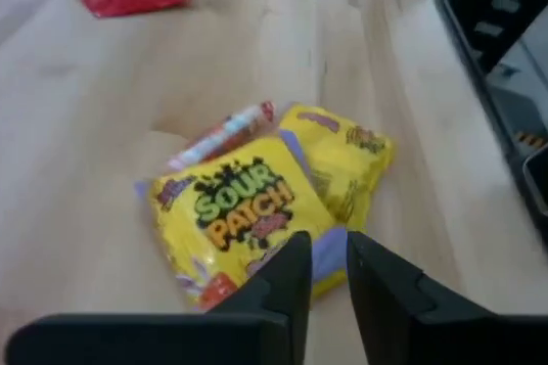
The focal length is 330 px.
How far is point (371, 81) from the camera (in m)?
0.246
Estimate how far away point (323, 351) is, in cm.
12.9
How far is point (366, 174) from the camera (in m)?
0.168
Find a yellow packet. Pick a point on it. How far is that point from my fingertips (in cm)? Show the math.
Where the fingertips would meet: at (330, 245), depth ≈ 11.0 cm
Yellow packet: at (231, 204), depth ≈ 13.5 cm
Forward = object depth - fingertip depth = 13.5 - 11.0 = 2.5 cm
Right of the fingertips ≈ -3.8 cm
Down from the fingertips ≈ -1.2 cm
Total distance = sqrt(forward^2 + right^2 + down^2) = sqrt(2.5^2 + (-3.8)^2 + (-1.2)^2) = 4.7 cm
